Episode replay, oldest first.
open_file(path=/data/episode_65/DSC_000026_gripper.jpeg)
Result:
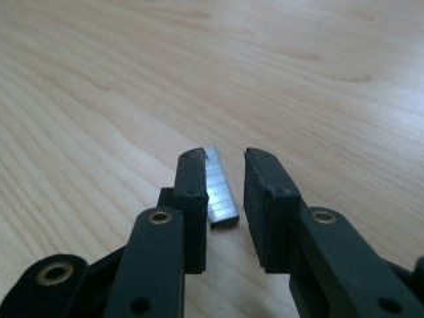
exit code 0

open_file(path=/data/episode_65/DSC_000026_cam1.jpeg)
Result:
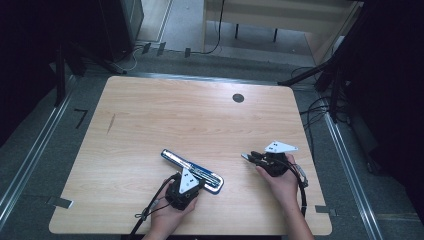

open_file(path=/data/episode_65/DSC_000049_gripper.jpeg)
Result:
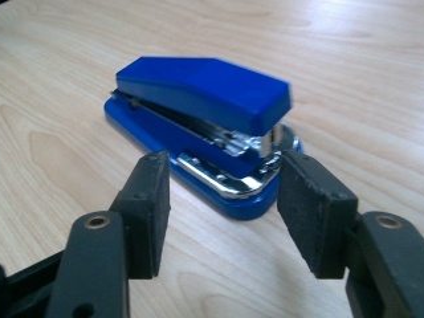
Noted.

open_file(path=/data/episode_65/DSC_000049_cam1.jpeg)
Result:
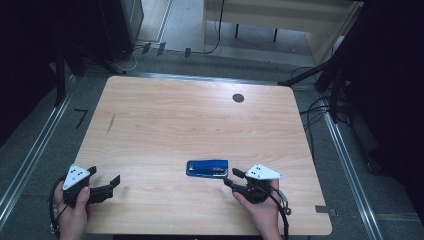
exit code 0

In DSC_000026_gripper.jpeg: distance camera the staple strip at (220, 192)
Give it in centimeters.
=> around 10.5 centimetres
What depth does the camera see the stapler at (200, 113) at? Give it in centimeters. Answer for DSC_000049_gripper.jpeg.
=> around 13.1 centimetres
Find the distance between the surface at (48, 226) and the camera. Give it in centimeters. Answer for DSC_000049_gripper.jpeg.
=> around 15.4 centimetres
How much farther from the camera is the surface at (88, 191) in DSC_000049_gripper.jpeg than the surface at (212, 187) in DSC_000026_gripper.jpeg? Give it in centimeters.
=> 5.9 centimetres
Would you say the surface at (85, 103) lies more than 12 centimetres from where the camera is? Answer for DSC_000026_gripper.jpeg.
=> yes
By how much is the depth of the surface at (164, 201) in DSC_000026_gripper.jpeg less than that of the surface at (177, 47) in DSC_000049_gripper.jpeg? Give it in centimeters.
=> 17.4 centimetres
